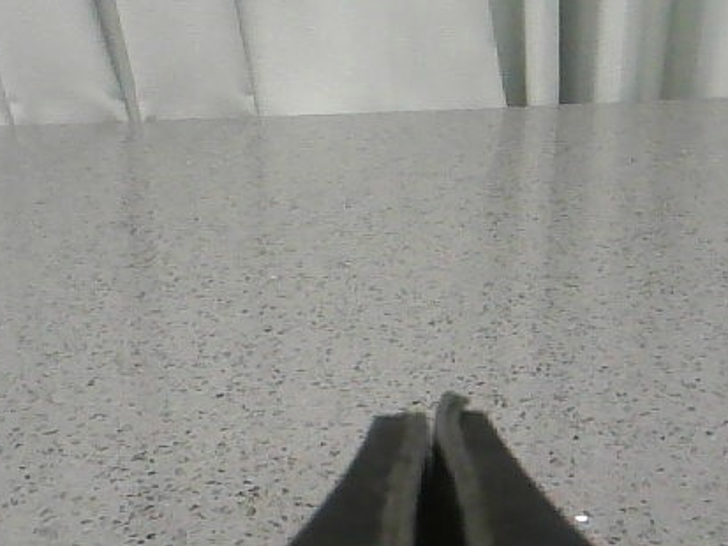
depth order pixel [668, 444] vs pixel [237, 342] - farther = Pixel [237, 342].
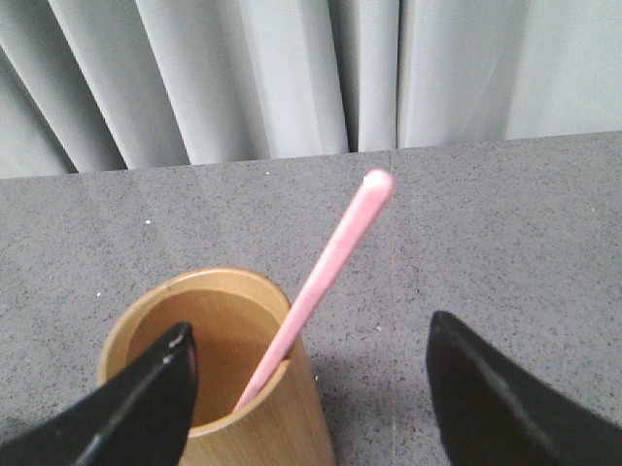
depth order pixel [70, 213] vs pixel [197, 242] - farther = Pixel [70, 213].
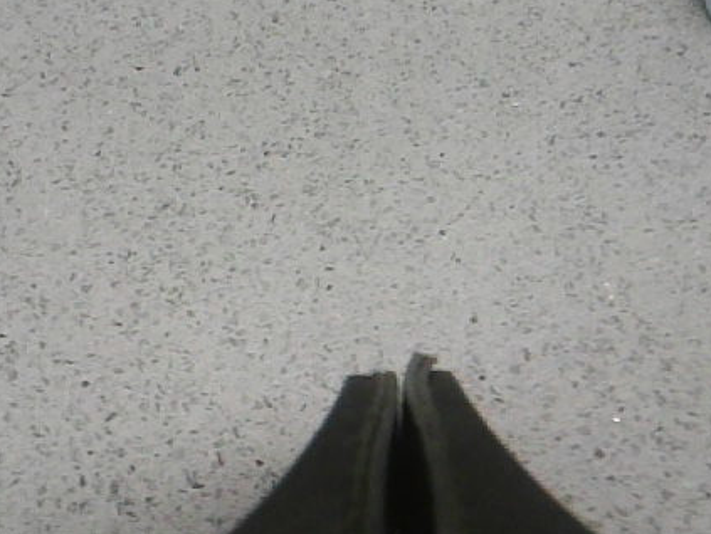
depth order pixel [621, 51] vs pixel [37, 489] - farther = Pixel [621, 51].
